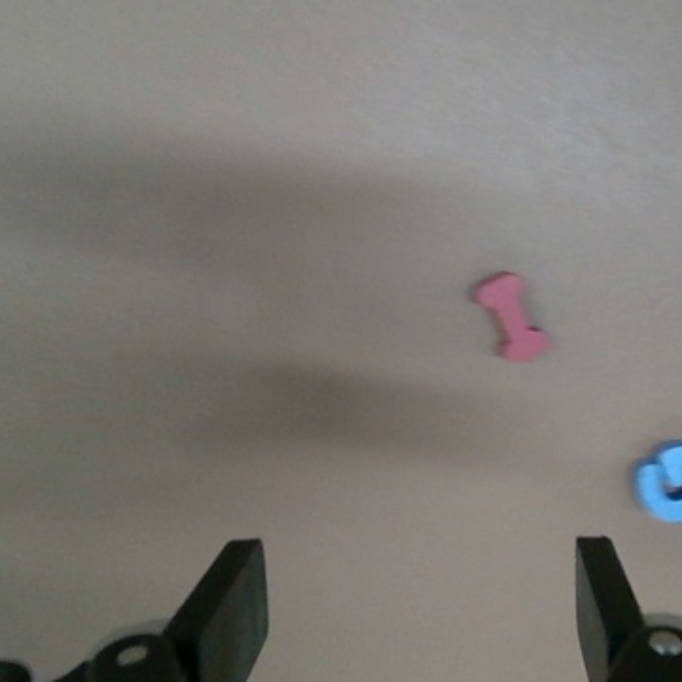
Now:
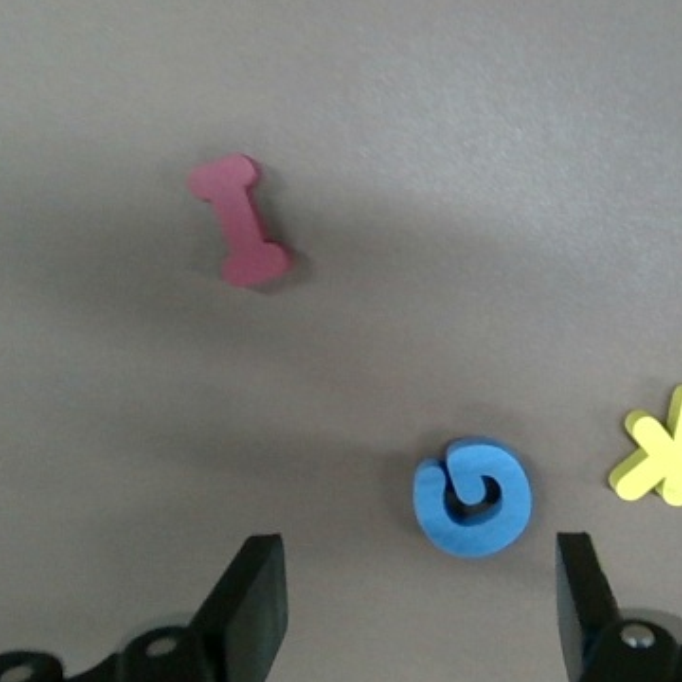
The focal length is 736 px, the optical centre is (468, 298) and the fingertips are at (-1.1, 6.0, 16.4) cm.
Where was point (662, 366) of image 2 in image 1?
out of view
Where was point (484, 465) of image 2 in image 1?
out of view
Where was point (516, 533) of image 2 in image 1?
out of view
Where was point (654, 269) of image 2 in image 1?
out of view
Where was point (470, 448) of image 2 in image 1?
[673, 448]
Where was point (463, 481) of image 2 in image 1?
[671, 471]
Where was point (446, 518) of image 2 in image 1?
[662, 497]
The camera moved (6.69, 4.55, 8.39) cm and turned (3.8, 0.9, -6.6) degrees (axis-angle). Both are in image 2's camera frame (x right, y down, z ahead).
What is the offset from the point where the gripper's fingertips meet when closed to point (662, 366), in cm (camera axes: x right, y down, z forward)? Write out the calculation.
Match in image 1: out of view, so can't triangulate
Estimated depth ≈ 20.3 cm
Right of the camera = (x - centre x) × depth / focal length = (662 - 468) × 20.3 / 736 = 5.4 cm
Down from the camera = (y - centre y) × depth / focal length = (366 - 298) × 20.3 / 736 = 1.9 cm
From the fingertips = (right, down, depth) - fingertips = (5.4, 1.9, 20.3) - (-1.1, 6.0, 16.4) = (6.5, -4.1, 3.9) cm
Between the fingers? no
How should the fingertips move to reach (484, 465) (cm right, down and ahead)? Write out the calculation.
Match in image 1: out of view, so can't triangulate
Estimated depth ≈ 19.3 cm
Right of the camera = (x - centre x) × depth / focal length = (484 - 468) × 19.3 / 736 = 0.4 cm
Down from the camera = (y - centre y) × depth / focal length = (465 - 298) × 19.3 / 736 = 4.4 cm
From the fingertips = (right, down, depth) - fingertips = (0.4, 4.4, 19.3) - (-1.1, 6.0, 16.4) = (1.5, -1.6, 2.9) cm
Between the fingers? no
